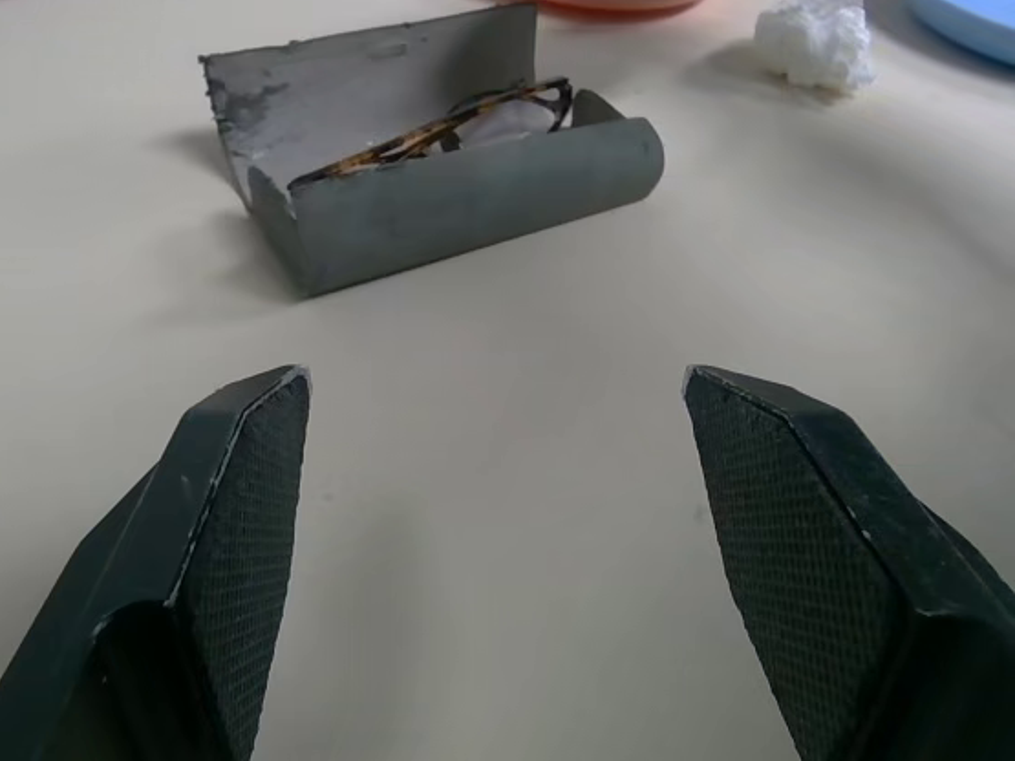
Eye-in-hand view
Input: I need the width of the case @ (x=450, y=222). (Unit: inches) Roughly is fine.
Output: ~6 in
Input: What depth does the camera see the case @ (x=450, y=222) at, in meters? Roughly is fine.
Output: ~0.26 m
